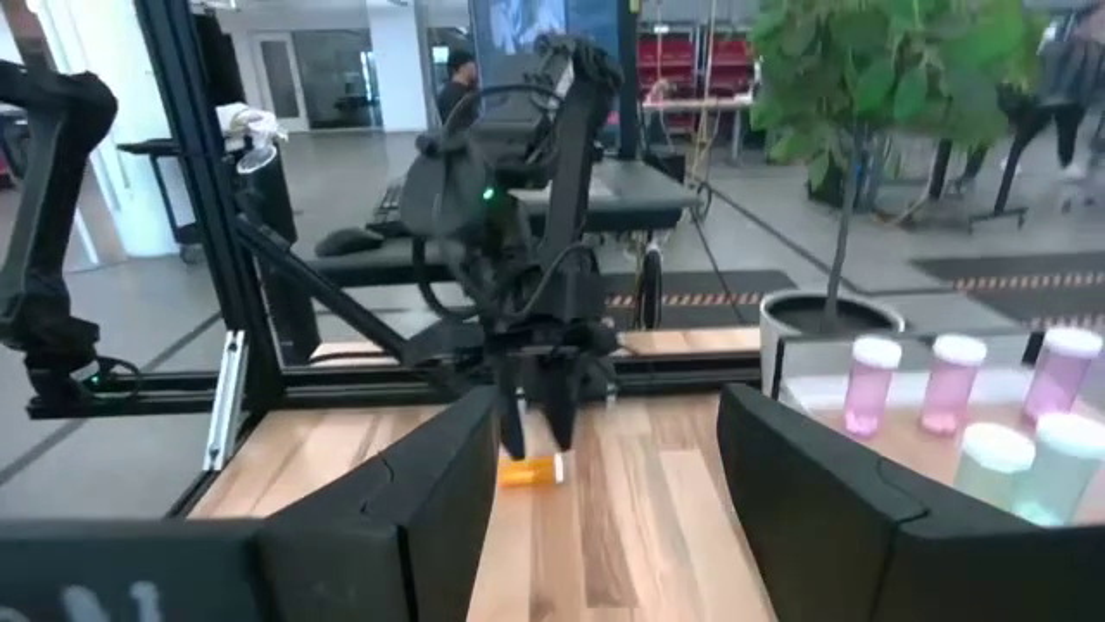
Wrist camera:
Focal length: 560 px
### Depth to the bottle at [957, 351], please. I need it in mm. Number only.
340

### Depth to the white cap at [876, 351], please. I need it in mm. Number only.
341

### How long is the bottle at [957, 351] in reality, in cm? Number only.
6.5

